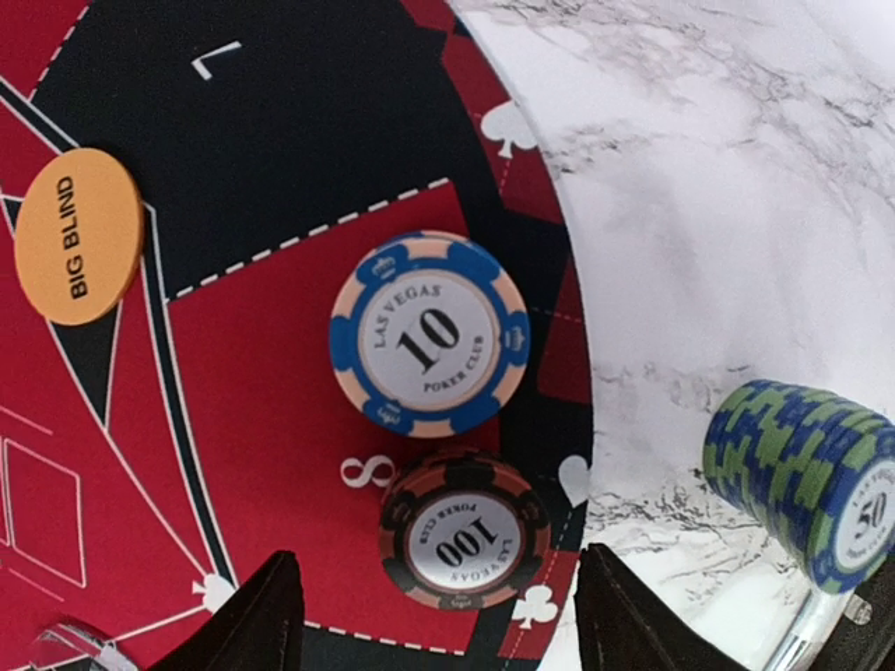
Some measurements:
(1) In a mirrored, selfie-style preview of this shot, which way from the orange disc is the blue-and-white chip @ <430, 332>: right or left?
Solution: Left.
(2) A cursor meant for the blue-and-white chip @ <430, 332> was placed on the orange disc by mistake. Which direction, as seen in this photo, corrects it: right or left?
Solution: Right.
